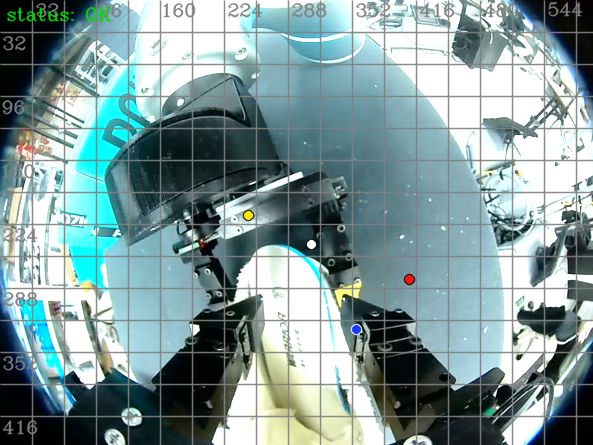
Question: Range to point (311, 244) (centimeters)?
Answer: 17.1 cm

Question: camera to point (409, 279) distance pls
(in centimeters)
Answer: 14.4 cm

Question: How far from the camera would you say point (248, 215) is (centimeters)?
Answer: 11.0 cm

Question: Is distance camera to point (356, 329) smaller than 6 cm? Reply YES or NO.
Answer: NO

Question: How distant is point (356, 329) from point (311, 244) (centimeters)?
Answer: 9.5 cm

